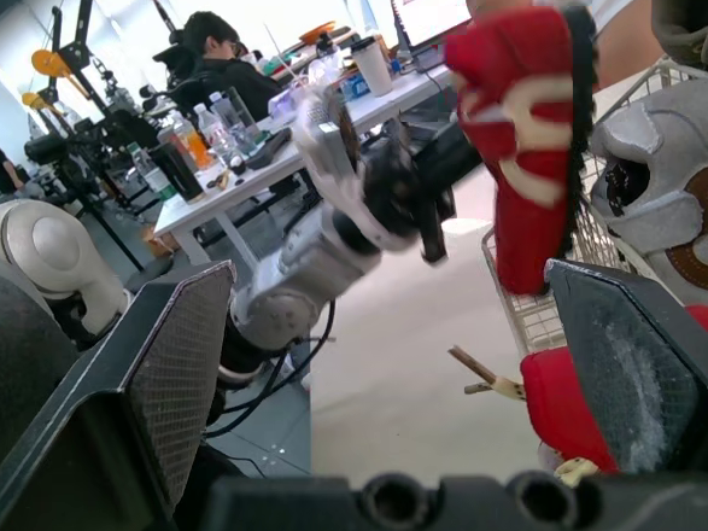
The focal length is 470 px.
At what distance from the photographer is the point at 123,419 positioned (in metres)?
0.061

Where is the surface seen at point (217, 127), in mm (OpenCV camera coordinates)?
(-426, -431, 1468)

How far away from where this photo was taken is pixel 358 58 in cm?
135.2

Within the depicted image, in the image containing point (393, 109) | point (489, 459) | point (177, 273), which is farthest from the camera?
point (393, 109)

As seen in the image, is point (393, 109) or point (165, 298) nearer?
point (165, 298)

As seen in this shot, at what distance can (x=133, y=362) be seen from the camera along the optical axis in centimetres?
6.3

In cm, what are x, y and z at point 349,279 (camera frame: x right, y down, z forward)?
(-0.4, 1.0, 35.2)

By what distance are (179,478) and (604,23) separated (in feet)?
3.245

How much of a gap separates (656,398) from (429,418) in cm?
32.9

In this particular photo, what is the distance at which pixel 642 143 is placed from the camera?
0.648 ft

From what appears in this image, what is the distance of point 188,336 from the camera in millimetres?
79

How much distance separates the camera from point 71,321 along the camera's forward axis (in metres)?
0.320

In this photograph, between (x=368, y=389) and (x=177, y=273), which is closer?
(x=177, y=273)

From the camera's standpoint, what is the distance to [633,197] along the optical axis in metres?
0.216

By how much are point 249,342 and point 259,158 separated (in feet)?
3.316

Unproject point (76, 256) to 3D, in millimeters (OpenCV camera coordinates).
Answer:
(-188, -6, 320)

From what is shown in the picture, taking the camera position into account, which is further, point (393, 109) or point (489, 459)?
point (393, 109)

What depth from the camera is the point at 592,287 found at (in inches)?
3.33

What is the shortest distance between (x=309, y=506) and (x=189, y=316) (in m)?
0.043

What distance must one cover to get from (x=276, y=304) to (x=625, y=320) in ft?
1.005

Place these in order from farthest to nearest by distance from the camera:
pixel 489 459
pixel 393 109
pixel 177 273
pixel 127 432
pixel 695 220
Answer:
1. pixel 393 109
2. pixel 489 459
3. pixel 695 220
4. pixel 177 273
5. pixel 127 432

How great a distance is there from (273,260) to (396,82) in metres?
1.194

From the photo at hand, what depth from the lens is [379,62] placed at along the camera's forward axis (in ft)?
4.420
